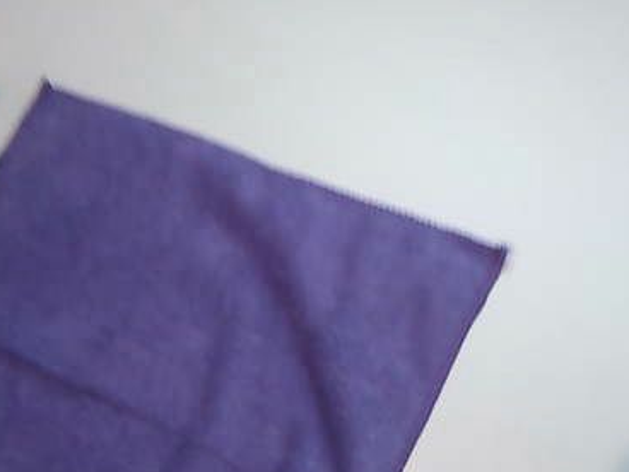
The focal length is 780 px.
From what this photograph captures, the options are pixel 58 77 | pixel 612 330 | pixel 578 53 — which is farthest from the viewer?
pixel 58 77

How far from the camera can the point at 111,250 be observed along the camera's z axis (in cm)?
41.7

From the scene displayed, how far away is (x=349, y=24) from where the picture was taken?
449 millimetres

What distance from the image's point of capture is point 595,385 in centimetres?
33.4

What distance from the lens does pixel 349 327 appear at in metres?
0.36

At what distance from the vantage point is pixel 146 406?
37.6cm

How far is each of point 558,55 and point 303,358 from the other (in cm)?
20.6

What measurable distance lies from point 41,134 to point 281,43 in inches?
5.97

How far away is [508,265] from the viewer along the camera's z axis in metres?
0.37

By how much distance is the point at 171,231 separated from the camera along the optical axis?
41.3cm

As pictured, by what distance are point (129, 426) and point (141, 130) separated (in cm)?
16.7

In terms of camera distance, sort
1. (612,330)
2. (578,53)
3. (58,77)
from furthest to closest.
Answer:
(58,77) > (578,53) > (612,330)

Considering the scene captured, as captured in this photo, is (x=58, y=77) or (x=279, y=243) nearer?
(x=279, y=243)

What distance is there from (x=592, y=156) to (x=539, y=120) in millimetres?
33

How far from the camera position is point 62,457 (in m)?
0.38

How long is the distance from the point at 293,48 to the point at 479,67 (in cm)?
10.8

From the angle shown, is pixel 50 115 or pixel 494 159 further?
pixel 50 115

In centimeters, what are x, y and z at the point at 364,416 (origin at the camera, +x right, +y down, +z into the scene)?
(2.2, 8.0, 34.5)

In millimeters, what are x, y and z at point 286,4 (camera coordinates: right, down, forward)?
(-17, -139, 468)

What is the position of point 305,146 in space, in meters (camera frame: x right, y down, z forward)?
(-0.005, -0.049, 0.422)

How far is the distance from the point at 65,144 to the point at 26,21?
0.12 meters

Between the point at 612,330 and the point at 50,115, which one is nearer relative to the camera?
the point at 612,330

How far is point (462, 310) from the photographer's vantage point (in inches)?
14.16
